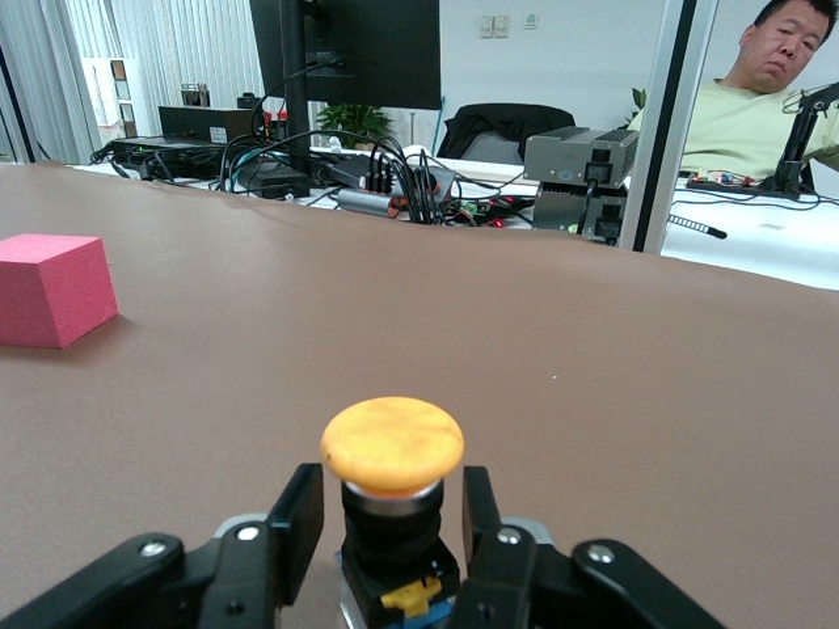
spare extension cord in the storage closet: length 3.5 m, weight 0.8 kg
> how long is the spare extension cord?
3.5 m
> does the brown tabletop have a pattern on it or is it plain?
plain, no pattern
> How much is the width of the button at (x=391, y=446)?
1.5 inches
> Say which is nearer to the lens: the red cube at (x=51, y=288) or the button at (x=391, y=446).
The button
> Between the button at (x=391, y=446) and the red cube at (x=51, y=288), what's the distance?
11.6 inches
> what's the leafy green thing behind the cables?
a potted plant
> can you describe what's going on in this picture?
a black gripper is positioned around a round push button on a brown table, with a pink block off to the left. behind it there's a white desk cluttered with cables, electronics and a monitor. a man in a light yellow-green shirt is at the upper right, looking toward the camera.
